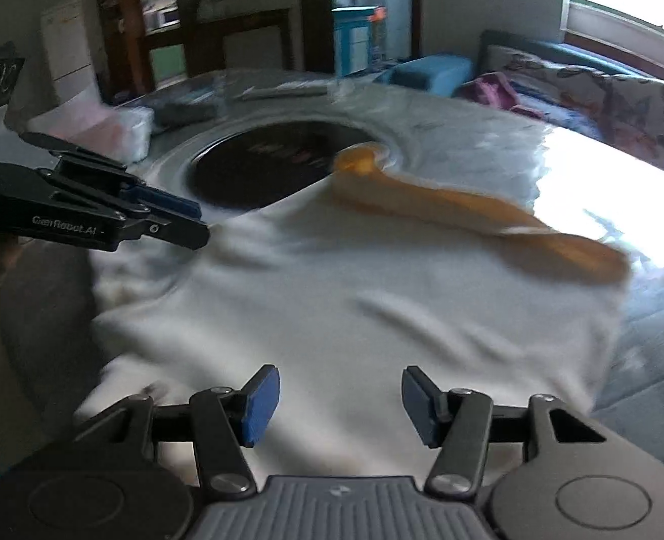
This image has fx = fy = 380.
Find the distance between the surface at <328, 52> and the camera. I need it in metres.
2.29

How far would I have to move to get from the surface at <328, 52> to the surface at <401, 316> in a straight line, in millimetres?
2573

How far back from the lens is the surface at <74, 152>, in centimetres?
21

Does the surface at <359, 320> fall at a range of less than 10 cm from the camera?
no

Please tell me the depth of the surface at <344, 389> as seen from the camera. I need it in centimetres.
19

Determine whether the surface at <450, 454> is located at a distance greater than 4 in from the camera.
no

